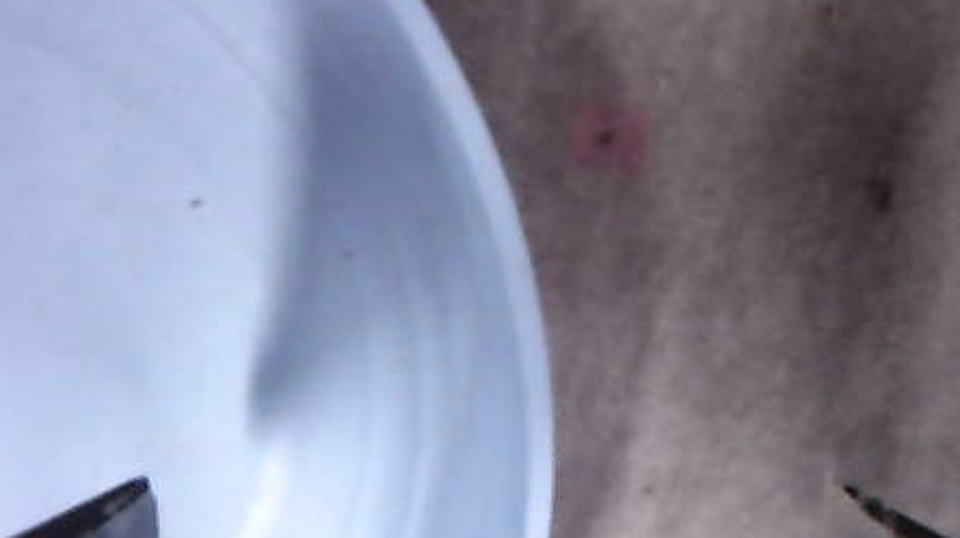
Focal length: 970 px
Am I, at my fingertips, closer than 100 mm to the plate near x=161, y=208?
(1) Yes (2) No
1
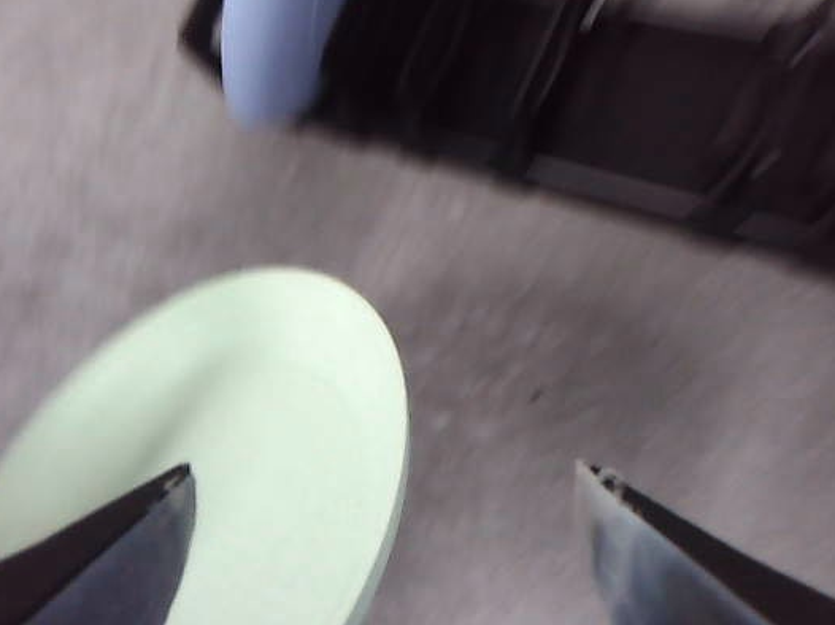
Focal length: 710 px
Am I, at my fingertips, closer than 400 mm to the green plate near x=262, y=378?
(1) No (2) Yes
2
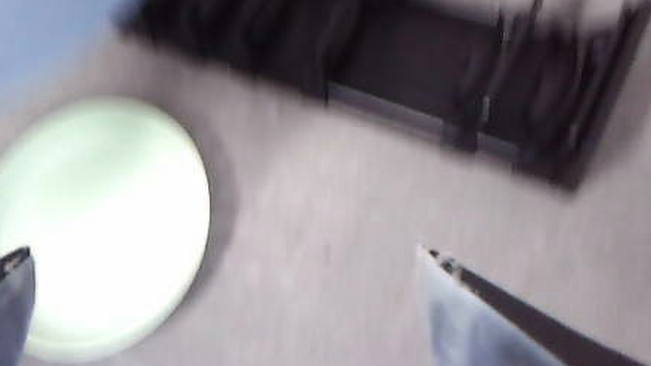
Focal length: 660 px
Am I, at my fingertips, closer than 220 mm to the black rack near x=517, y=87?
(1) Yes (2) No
2
